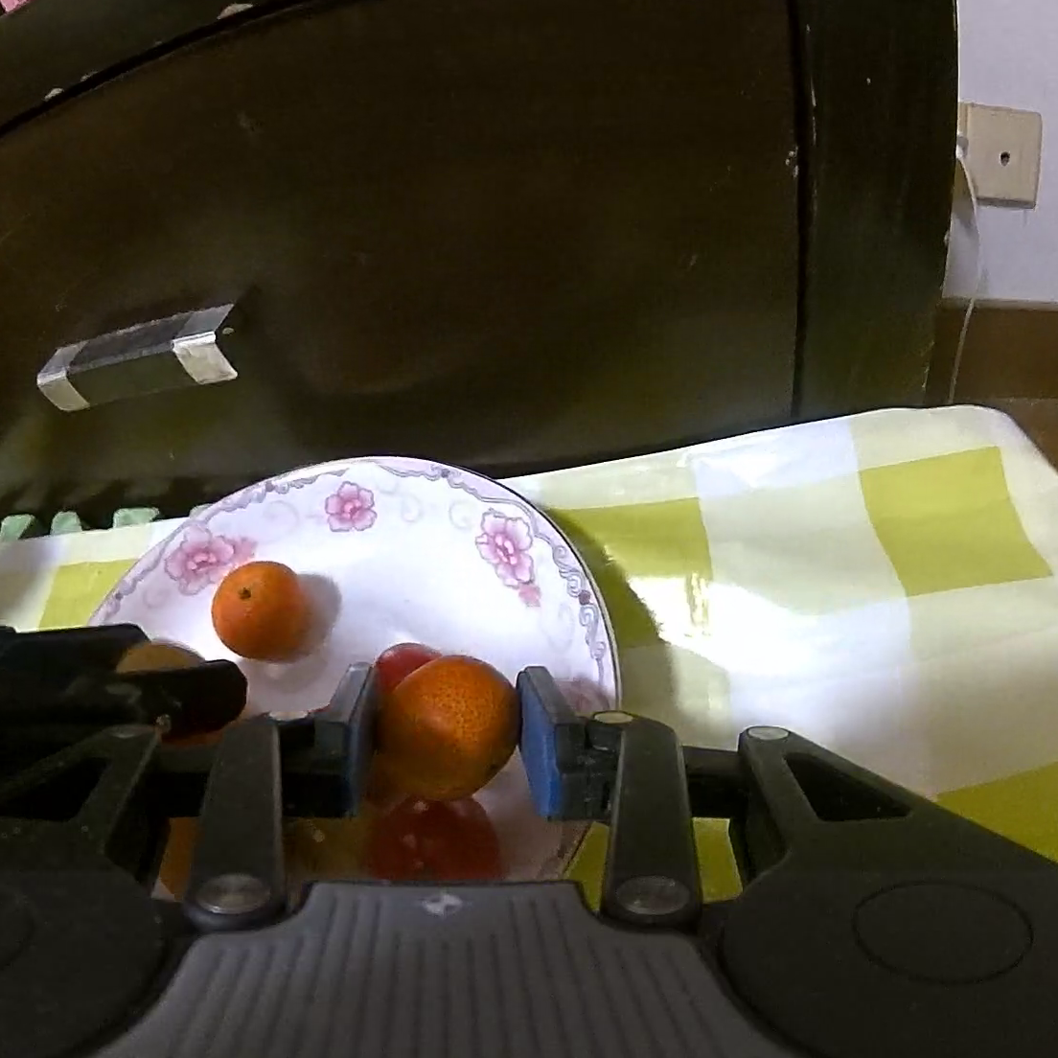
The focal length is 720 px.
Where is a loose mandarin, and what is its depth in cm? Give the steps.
Position in the image: (261, 608)
Opposite edges: (240, 565), (288, 661)
Apparent size = sqrt((288 - 240)^2 + (661 - 565)^2) = 107 px
True size: about 3.6 cm
Depth = focal length * true size / apparent size = 720 * 3.6 / 107 = 24.2 cm
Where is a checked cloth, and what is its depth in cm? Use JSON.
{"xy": [865, 561], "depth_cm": 19.3}
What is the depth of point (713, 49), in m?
0.14
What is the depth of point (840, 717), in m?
0.17
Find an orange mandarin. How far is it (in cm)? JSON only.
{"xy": [450, 729], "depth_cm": 12.9}
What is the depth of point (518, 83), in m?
0.16
